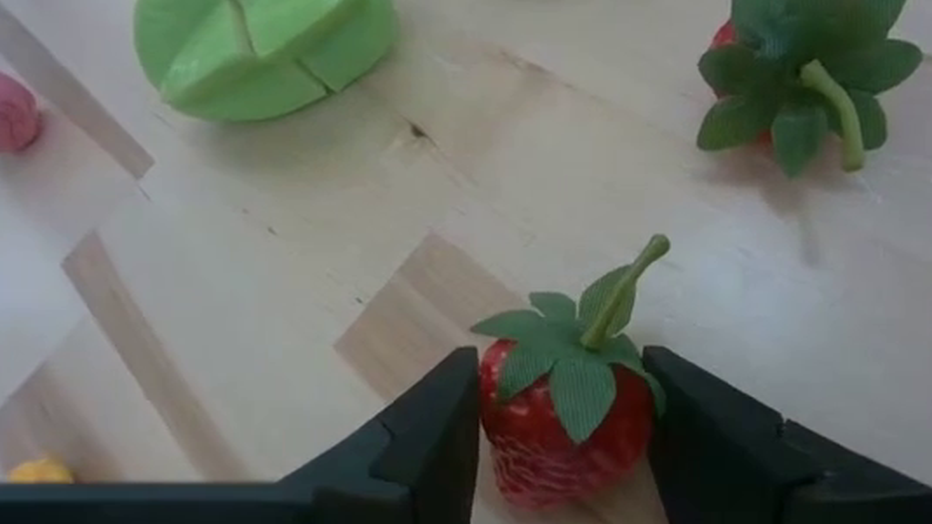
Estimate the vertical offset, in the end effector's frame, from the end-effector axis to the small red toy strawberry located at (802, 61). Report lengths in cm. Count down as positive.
-5.5
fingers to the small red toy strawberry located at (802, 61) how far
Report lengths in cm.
7.2
